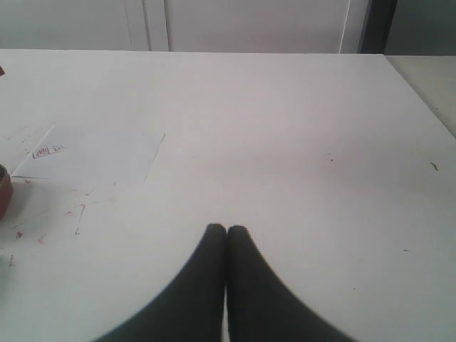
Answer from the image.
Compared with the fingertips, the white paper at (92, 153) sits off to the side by 16.9 cm to the left.
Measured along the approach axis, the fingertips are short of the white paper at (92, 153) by 32.6 cm.
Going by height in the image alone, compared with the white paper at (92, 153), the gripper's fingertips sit lower.
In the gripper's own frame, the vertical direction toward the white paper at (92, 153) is down.
